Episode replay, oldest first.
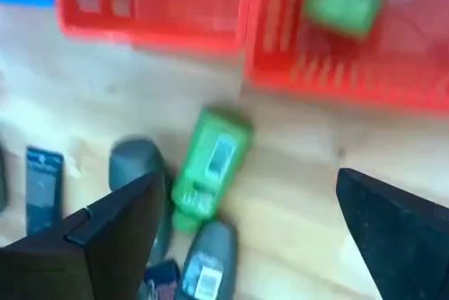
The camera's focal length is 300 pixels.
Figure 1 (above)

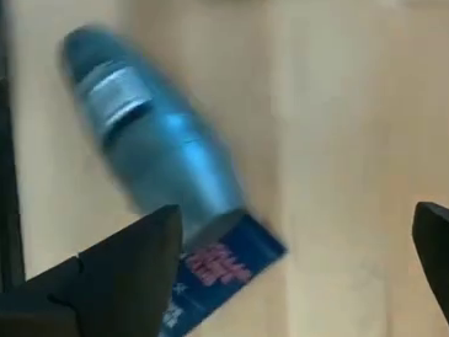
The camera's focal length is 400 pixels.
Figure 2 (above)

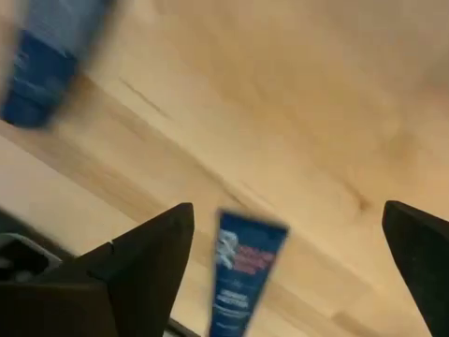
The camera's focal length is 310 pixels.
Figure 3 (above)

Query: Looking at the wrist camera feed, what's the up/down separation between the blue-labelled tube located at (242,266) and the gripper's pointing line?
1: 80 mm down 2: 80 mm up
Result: 1
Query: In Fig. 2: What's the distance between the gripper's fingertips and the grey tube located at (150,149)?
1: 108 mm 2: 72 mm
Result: 2
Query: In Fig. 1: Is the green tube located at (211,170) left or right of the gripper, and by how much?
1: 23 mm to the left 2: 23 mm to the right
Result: 1
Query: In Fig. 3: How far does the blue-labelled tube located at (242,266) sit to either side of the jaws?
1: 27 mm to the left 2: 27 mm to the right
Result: 1
